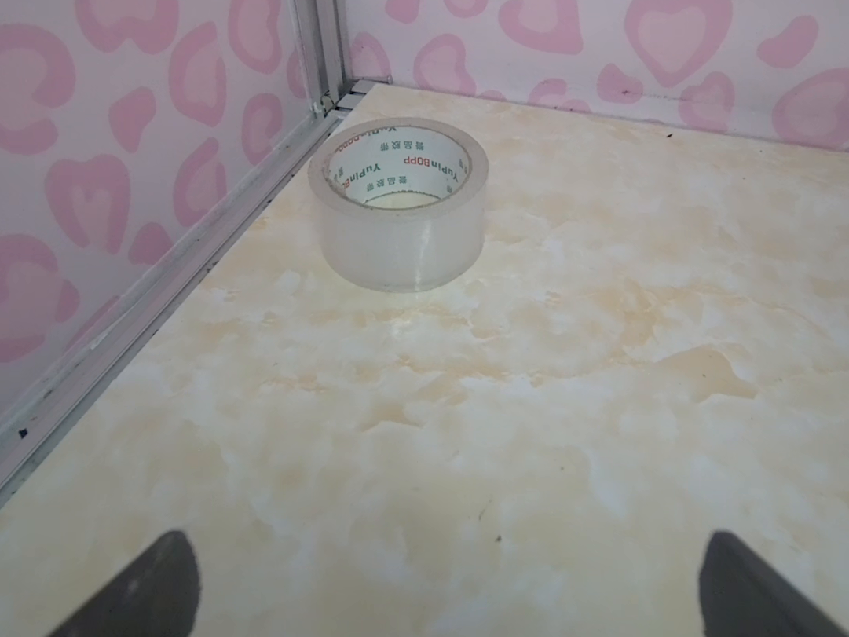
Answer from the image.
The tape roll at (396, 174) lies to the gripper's left.
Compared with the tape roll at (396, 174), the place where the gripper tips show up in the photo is lower.
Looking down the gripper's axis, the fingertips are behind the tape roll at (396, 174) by 0.265 m.
